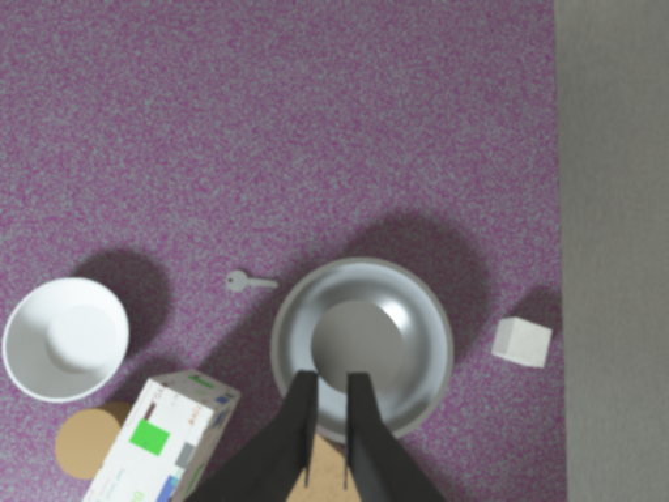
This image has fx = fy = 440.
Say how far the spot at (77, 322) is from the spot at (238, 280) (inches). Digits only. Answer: 5.2
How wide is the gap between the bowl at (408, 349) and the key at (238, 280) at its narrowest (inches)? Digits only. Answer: 1.1
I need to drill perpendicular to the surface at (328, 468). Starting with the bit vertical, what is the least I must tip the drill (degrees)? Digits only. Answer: 0
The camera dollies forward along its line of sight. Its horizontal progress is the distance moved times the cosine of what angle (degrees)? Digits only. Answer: 78
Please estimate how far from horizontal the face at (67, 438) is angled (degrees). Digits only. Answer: 0
